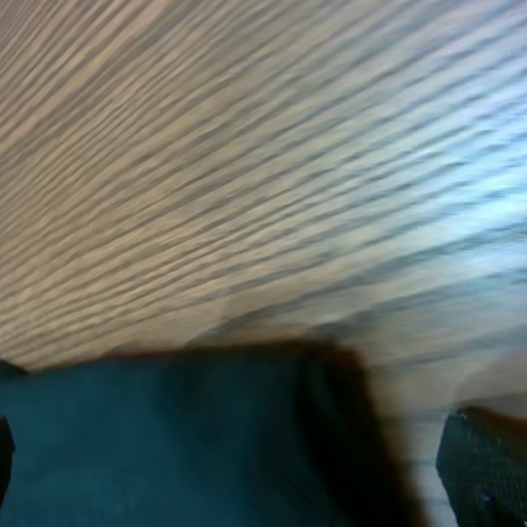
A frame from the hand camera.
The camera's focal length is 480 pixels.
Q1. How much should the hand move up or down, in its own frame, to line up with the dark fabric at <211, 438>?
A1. Down by 2.7 centimetres.

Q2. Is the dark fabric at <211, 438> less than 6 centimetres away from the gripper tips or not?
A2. Yep.

